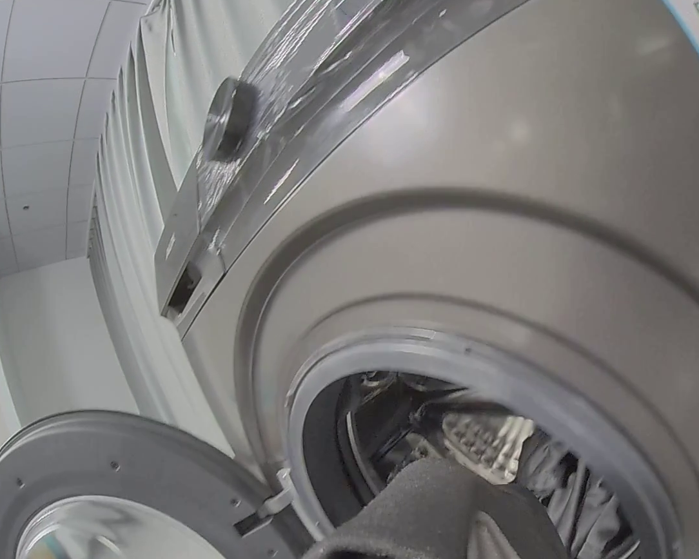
measured depth of the surface at column 243, row 240: 254 millimetres.
nearer of the surface at column 367, row 304 and the surface at column 233, row 555: The surface at column 367, row 304.
measured depth of the surface at column 447, row 156: 137 millimetres.
closest between the surface at column 471, row 443 and the surface at column 612, row 202: The surface at column 612, row 202.
